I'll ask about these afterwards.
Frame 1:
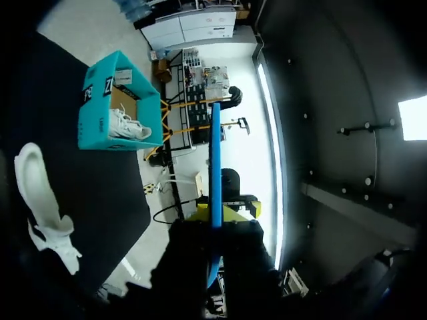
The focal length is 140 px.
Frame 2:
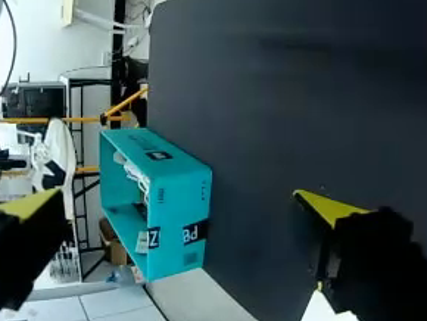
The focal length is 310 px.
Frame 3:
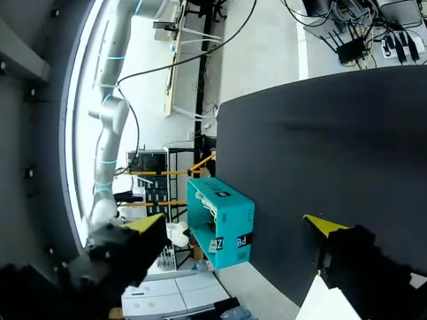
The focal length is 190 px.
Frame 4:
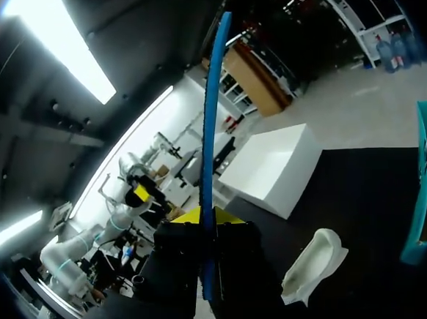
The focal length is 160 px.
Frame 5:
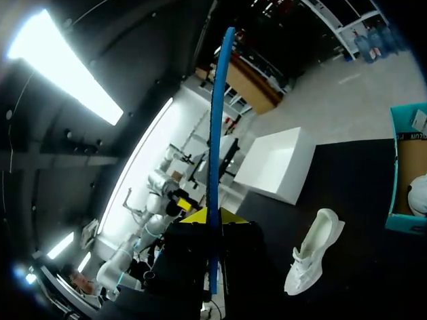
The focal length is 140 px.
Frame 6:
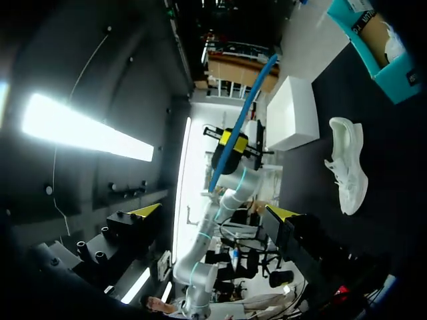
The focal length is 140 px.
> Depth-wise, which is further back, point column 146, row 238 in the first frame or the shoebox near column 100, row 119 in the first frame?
point column 146, row 238 in the first frame
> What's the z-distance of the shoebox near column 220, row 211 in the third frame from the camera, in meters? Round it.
0.6 m
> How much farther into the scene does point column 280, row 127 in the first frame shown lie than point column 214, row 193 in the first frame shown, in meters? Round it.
2.7 m
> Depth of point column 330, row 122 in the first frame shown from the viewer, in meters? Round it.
2.0 m
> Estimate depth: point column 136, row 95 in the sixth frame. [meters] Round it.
2.9 m
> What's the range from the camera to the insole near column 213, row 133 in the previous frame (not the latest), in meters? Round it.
0.1 m
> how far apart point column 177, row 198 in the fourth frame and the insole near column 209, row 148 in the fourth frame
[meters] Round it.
3.8 m
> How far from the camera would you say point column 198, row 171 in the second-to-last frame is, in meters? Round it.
2.5 m
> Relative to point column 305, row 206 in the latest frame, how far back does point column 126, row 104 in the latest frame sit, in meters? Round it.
2.0 m
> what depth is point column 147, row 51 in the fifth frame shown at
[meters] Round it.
2.4 m
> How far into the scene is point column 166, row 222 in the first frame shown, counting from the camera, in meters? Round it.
2.3 m
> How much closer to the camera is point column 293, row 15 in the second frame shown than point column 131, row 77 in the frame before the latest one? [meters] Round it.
2.3 m
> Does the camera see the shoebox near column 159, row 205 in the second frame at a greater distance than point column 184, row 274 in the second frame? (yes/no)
no
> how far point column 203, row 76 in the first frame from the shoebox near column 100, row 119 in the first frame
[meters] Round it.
3.3 m
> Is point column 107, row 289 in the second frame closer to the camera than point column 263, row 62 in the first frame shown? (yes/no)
no
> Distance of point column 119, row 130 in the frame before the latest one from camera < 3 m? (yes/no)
no
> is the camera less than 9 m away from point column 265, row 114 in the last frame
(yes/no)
yes
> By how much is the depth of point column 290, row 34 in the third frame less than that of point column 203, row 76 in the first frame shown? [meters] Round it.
1.7 m
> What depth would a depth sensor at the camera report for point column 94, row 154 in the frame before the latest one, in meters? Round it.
2.6 m
